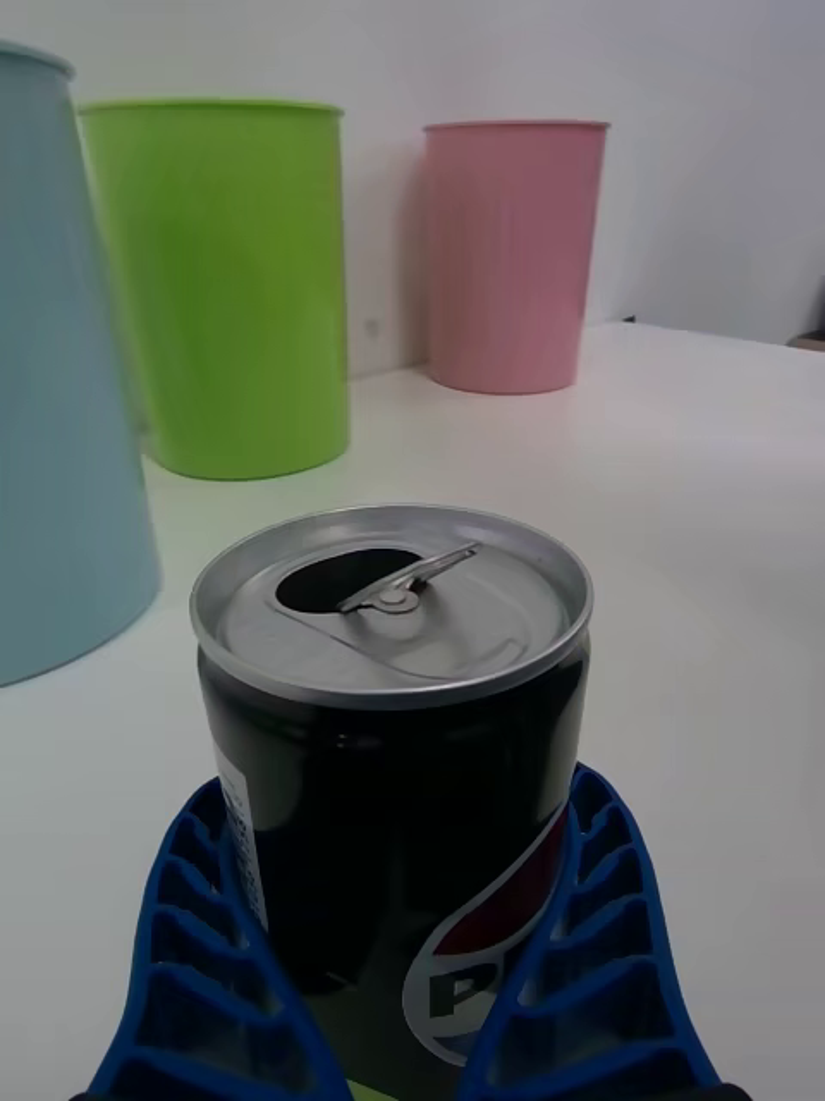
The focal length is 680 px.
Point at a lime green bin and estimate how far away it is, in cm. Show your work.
Pixel: (227, 253)
Opposite edges: (210, 99), (220, 478)
Span in pixels = √((220 - 210)² + (478 - 99)²) = 379 px
Actual span ≈ 22.0 cm
Distance from the camera = focal length · actual span / span in pixels = 680 · 22.0 / 379 = 39.5 cm
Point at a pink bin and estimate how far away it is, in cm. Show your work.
Pixel: (511, 231)
Opposite edges: (428, 258), (590, 258)
Span in pixels = 590 - 428 = 162 px
Actual span ≈ 14.7 cm
Distance from the camera = focal length · actual span / span in pixels = 680 · 14.7 / 162 = 61.7 cm
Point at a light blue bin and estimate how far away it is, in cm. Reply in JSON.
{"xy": [76, 537], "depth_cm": 27.8}
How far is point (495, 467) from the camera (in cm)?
48.5
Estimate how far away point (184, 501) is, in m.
0.441
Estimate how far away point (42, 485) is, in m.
0.260
